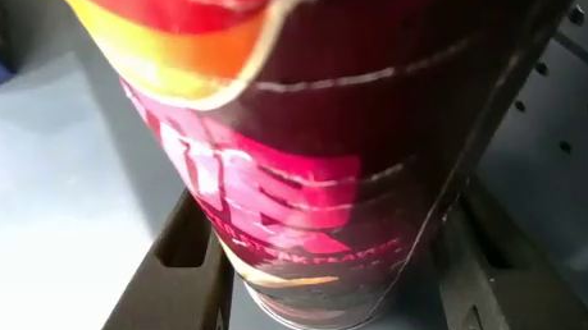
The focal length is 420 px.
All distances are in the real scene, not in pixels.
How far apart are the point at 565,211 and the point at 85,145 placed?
0.805 ft

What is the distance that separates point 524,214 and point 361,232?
0.156m

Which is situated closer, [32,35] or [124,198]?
[124,198]

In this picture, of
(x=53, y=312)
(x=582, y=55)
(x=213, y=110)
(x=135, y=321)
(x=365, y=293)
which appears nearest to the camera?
(x=213, y=110)

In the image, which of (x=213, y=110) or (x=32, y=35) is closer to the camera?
(x=213, y=110)

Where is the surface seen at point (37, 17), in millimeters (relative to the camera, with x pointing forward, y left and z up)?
(287, 176, 102)

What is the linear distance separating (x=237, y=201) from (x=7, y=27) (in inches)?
11.66

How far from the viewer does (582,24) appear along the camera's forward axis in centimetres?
13.2

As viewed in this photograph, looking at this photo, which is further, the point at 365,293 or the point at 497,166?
the point at 497,166

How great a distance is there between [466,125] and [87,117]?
9.48 inches

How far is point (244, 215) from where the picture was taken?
64mm

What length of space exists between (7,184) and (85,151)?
0.144 feet

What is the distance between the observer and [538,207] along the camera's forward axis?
190 millimetres

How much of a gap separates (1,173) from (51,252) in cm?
6.4

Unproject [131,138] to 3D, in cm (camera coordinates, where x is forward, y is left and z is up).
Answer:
(23.4, 9.0, 1.5)

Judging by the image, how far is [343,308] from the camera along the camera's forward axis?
0.363 feet

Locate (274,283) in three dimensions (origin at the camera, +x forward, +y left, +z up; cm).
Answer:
(8.9, 0.4, -2.5)

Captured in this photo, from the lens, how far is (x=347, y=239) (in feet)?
0.223

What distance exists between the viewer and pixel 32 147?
239 mm

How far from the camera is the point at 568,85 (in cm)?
15.0

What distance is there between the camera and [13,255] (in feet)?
0.682

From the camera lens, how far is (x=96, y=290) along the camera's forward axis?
0.194 m

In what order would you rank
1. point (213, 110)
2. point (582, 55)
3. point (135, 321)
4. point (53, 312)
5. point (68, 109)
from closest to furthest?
1. point (213, 110)
2. point (135, 321)
3. point (582, 55)
4. point (53, 312)
5. point (68, 109)
